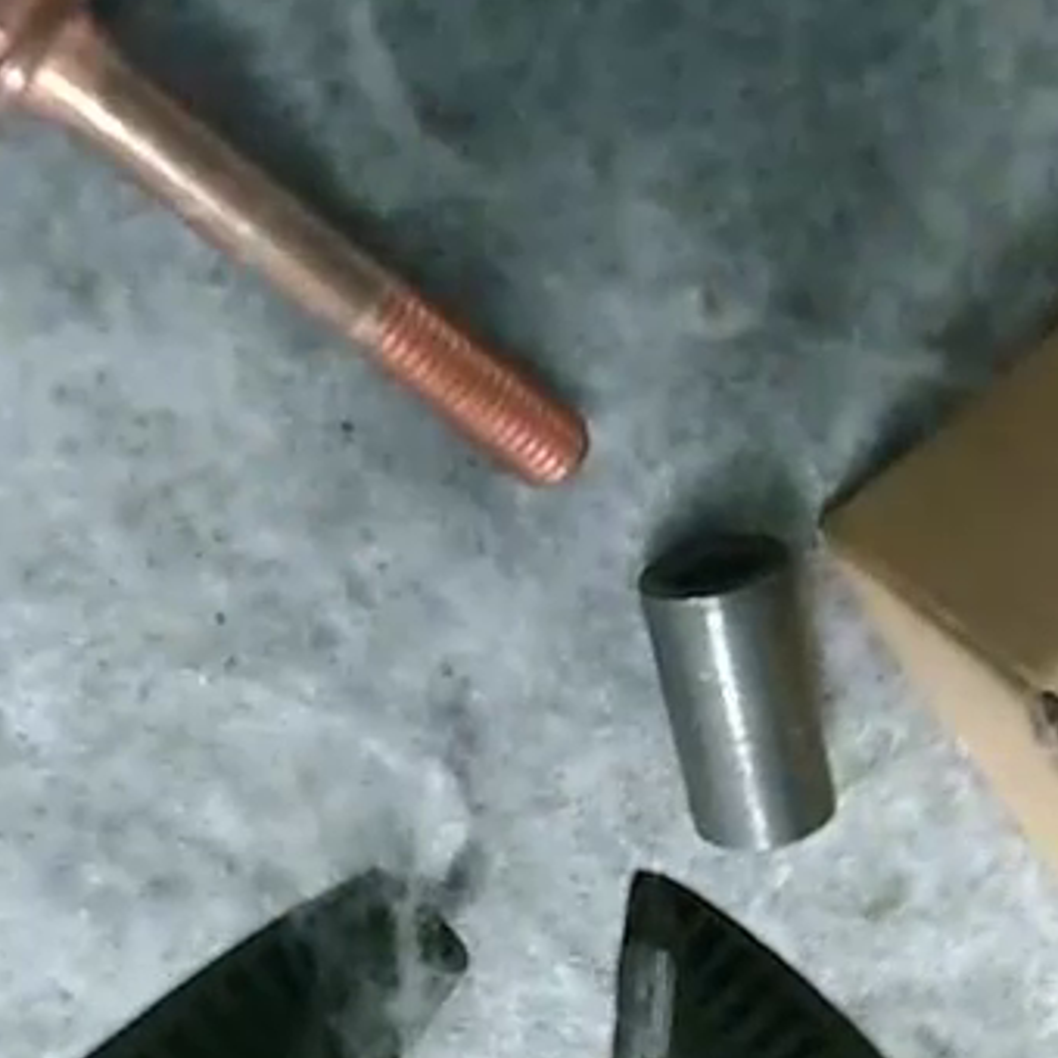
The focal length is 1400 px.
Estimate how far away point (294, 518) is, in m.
0.154
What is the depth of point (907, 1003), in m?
0.202
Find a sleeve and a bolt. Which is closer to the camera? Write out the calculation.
Sleeve: pixel (742, 695), depth ~ 16.1 cm
Bolt: pixel (238, 203), depth ~ 13.3 cm
Compare the depths: 13.3 < 16.1
Closer to the camera: bolt
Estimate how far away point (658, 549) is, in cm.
16.7
